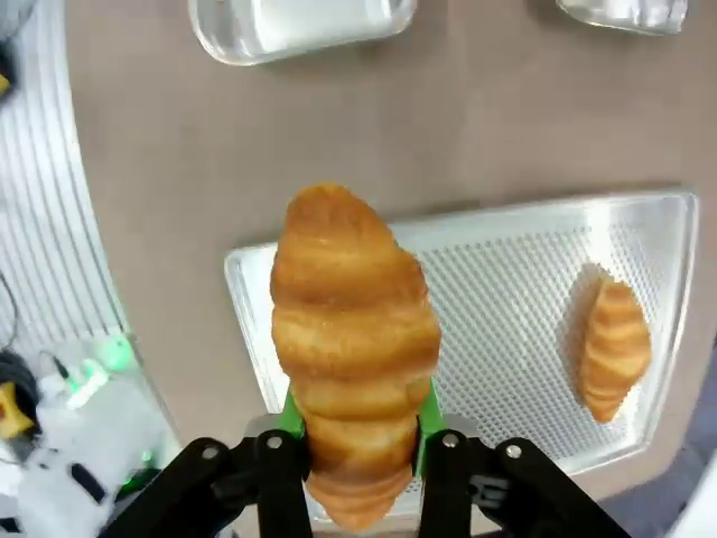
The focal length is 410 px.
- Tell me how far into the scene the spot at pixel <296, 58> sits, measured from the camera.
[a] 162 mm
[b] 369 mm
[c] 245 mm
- c
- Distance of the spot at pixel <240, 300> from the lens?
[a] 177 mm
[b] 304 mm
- b
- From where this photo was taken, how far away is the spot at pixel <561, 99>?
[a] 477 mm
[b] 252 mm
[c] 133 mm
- b
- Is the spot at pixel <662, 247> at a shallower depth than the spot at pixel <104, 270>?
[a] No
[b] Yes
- b
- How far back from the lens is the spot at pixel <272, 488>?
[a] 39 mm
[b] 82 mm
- b
